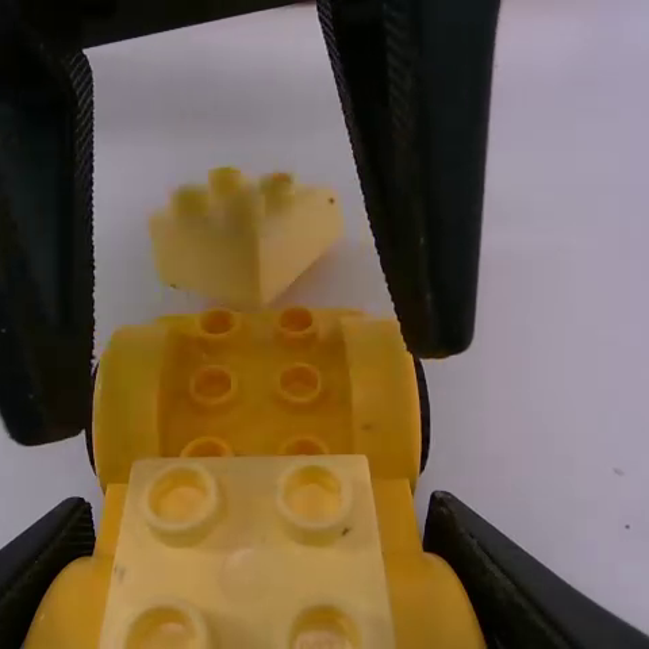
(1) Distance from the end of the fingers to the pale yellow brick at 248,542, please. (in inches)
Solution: 1.3 inches
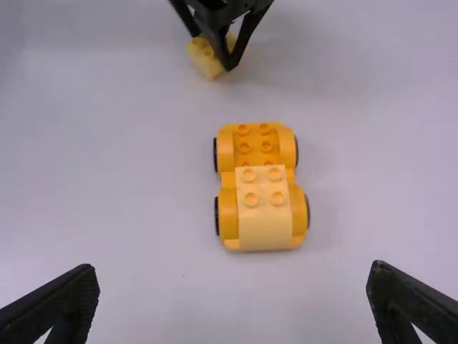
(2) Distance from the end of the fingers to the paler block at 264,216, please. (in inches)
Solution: 2.9 inches
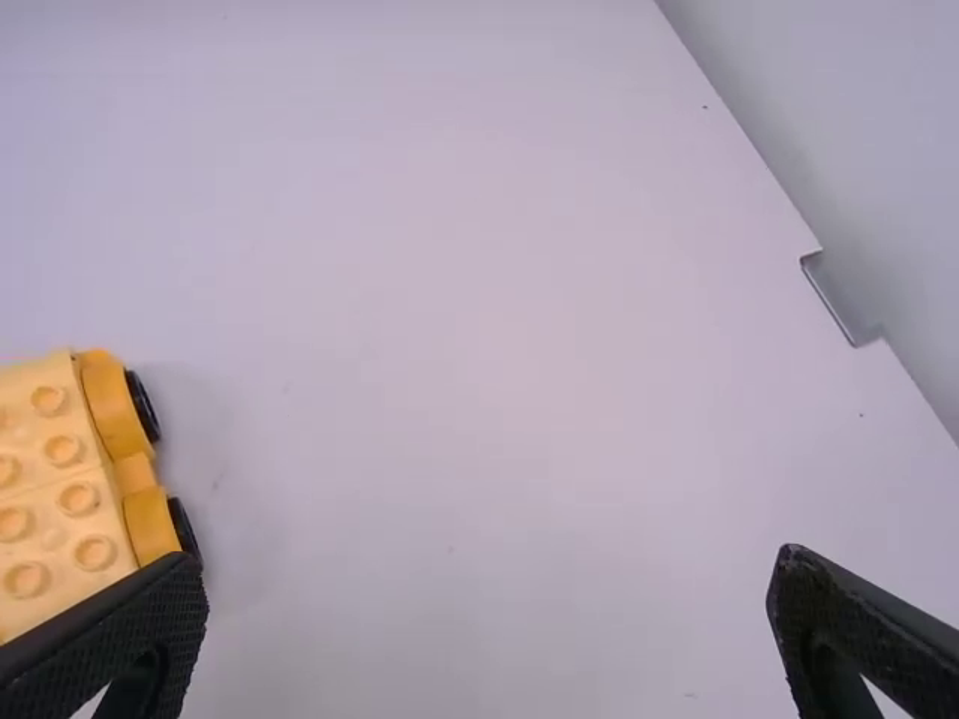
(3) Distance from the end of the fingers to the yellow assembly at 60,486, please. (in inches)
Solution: 5.5 inches
